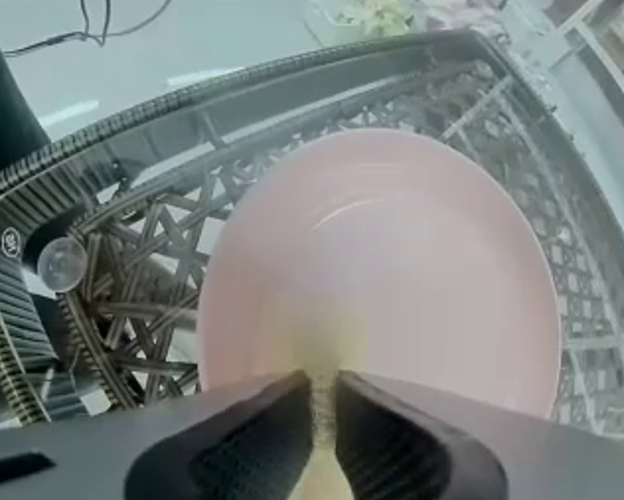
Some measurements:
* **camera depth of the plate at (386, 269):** 0.144 m
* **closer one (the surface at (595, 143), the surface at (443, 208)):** The surface at (443, 208)
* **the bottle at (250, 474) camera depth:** No bottle visible
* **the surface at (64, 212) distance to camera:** 0.185 m
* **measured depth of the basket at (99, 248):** 0.158 m
